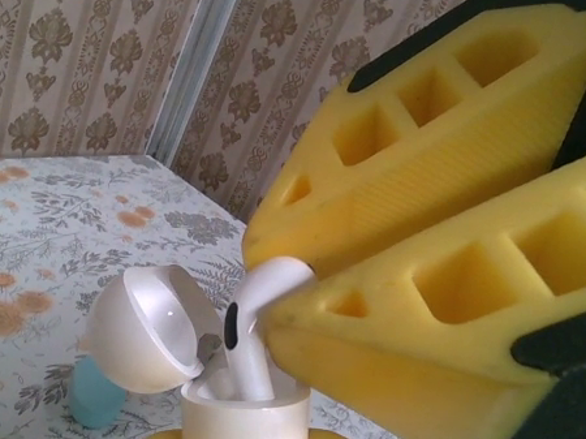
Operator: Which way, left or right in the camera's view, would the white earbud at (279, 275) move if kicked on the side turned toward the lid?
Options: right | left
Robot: right
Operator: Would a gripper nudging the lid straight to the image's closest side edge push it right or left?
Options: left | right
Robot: left
